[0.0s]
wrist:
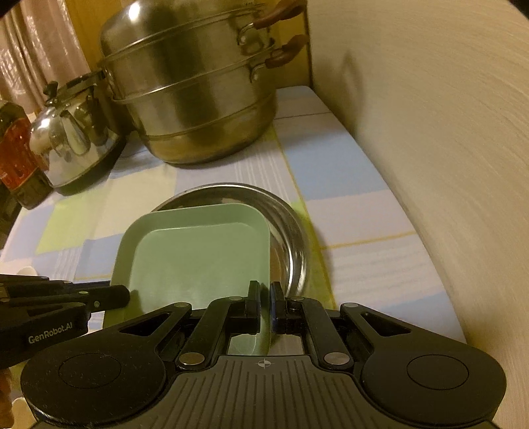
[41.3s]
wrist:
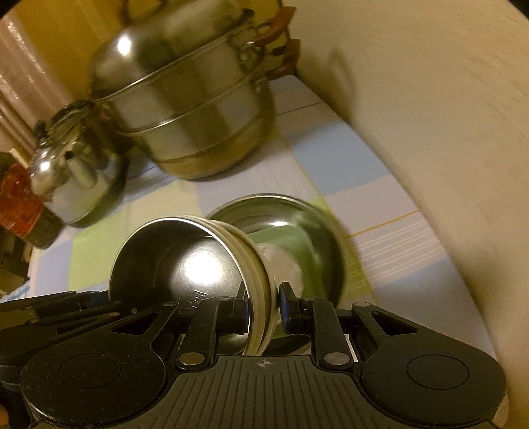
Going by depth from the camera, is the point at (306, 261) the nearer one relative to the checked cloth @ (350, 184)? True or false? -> True.
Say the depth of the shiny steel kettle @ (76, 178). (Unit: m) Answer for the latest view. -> 0.352 metres.
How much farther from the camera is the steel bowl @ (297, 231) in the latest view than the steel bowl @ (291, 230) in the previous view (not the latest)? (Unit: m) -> 0.068 metres.
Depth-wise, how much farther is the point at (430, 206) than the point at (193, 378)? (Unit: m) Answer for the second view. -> 0.223 metres.
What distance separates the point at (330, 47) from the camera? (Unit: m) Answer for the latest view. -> 0.322 metres.
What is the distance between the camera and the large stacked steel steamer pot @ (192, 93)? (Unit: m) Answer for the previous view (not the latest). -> 0.273 metres.
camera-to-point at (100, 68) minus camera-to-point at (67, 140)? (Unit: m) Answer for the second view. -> -0.102 metres.
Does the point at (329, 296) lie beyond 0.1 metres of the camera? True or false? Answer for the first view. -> True.
